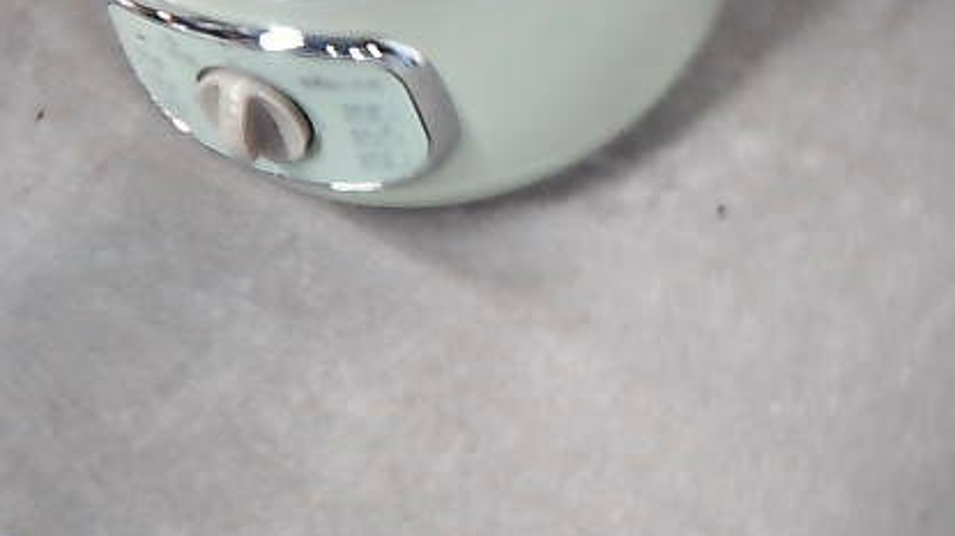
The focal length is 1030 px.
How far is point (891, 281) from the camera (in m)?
0.387
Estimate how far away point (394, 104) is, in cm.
32.8
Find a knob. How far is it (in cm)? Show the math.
Pixel: (261, 123)
Endpoints: (198, 93), (309, 149)
Span in pixels = √((309 − 198)² + (149 − 93)²) = 124 px
True span ≈ 3.9 cm
Distance = focal length × true span ÷ span in pixels = 1030 × 3.9 ÷ 124 = 32.4 cm
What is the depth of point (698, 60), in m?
0.434
